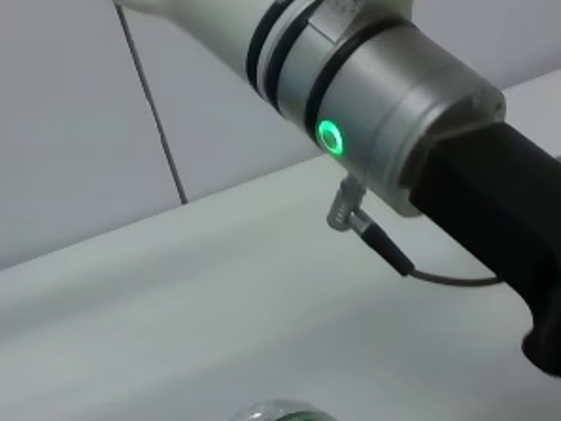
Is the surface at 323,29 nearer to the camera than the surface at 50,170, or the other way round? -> The surface at 323,29.
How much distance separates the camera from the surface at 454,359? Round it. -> Roughly 58 centimeters.
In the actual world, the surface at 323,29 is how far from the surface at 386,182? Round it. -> Roughly 6 centimeters.
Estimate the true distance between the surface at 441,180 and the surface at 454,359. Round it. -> Roughly 20 centimeters.
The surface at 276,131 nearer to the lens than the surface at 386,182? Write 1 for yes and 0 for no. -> 0
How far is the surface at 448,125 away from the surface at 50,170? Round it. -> Roughly 55 centimeters.
